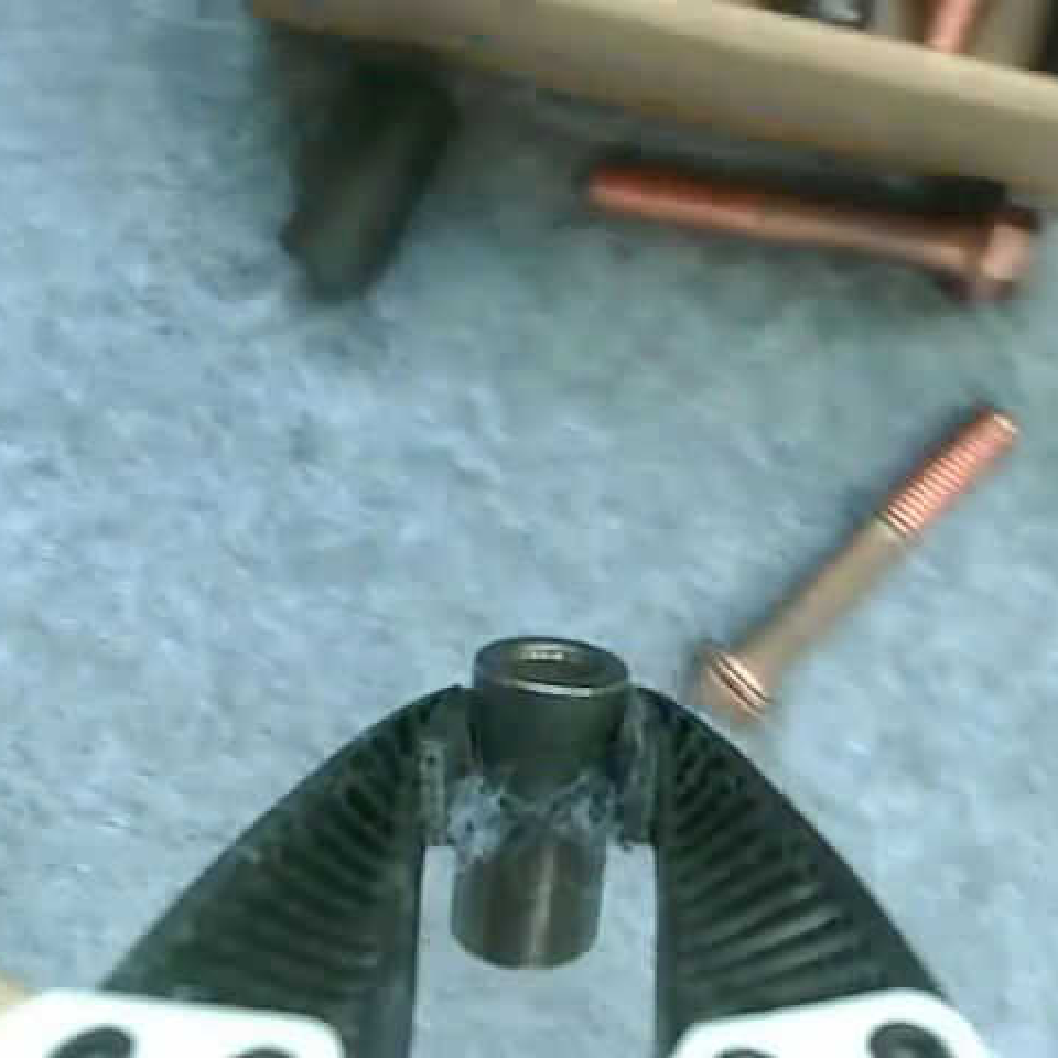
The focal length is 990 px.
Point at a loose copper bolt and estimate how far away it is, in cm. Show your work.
Pixel: (856, 563)
Endpoints: (708, 707), (992, 409)
Size in pixels = sqrt((992 - 708)**2 + (707 - 409)**2) = 412 px
True size ~ 7.3 cm
Distance from the camera = focal length * true size / size in pixels = 990 * 7.3 / 412 = 17.5 cm
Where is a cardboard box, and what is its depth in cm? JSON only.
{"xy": [750, 76], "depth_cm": 13.4}
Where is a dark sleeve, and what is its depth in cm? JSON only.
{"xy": [545, 679], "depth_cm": 11.3}
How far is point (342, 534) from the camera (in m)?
0.195
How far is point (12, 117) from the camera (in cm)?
18.4
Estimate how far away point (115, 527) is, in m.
0.198
